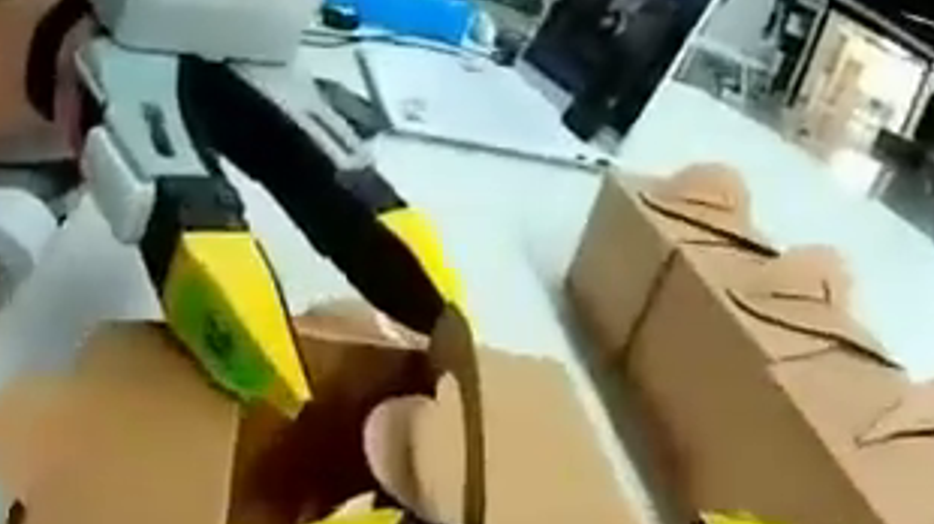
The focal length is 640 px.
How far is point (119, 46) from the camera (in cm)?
16.0
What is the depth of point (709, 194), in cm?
37.3
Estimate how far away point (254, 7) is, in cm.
18.7
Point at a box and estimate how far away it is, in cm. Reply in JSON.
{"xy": [697, 206], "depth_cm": 36.6}
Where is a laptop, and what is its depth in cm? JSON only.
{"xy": [631, 7], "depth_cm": 72.6}
